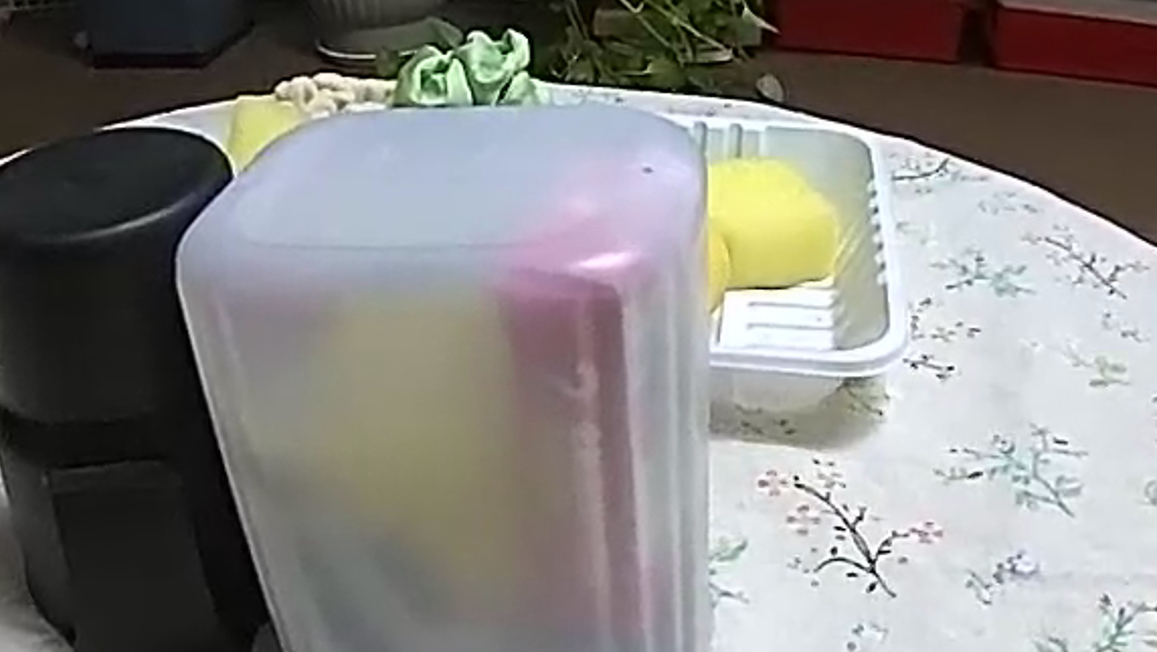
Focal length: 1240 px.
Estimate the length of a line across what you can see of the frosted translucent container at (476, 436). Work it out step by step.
Actual size: about 10.0 cm
Edge pixels: (224, 451), (707, 436)
Size in pixels = sqrt((707 - 224)^2 + (451 - 436)^2) = 483 px
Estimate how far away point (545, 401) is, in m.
0.225
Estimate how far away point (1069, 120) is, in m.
1.926
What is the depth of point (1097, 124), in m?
1.933
